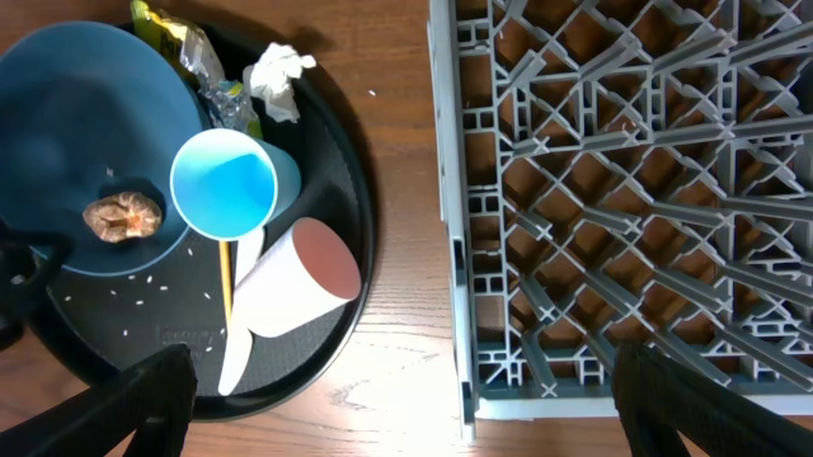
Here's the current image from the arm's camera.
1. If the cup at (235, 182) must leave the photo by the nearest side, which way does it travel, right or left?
left
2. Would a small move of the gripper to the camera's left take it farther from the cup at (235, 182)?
no
